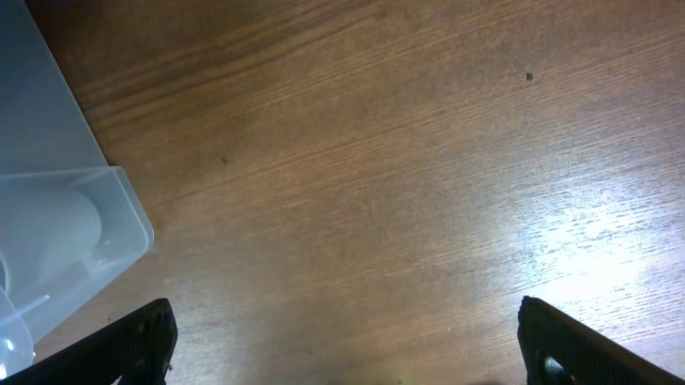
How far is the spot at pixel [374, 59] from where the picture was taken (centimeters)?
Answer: About 23.9 centimeters.
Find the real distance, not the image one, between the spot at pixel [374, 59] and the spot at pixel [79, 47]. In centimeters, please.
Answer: Straight line: 22.0 centimeters.
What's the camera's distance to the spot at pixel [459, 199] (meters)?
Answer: The depth is 0.255 meters.
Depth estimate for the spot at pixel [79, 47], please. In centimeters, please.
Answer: That's 25.8 centimeters.
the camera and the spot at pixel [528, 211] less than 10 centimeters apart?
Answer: No
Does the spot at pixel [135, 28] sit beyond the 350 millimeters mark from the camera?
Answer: No
